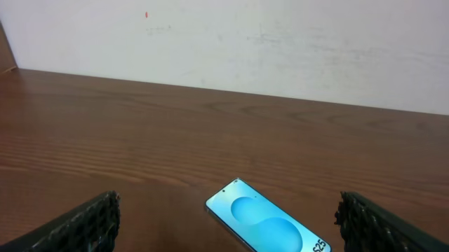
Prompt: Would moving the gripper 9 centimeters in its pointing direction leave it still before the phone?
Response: Yes.

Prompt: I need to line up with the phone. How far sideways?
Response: Right 4.8 centimeters.

